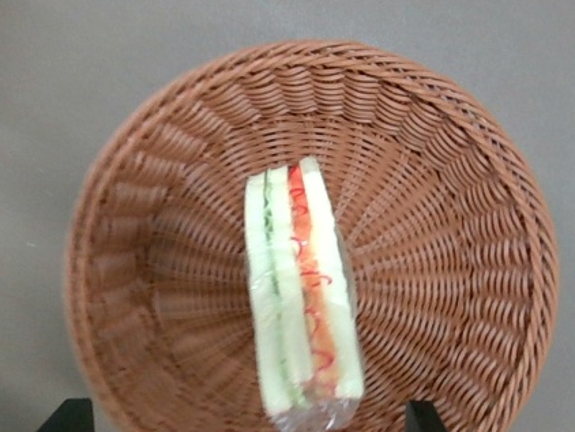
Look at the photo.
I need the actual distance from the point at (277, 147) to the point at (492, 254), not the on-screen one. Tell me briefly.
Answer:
Roughly 15.3 cm in a straight line.
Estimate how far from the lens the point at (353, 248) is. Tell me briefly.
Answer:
Depth: 34.1 cm.
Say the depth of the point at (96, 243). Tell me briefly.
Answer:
Roughly 32.0 cm from the viewpoint.
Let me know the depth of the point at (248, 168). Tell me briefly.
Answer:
34.9 cm, roughly.
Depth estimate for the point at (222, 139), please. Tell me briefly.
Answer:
Close to 34.6 cm.
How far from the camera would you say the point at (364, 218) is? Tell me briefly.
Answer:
The point at (364, 218) sits about 34.3 cm away.
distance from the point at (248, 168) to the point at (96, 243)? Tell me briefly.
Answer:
It comes to 10.6 cm.
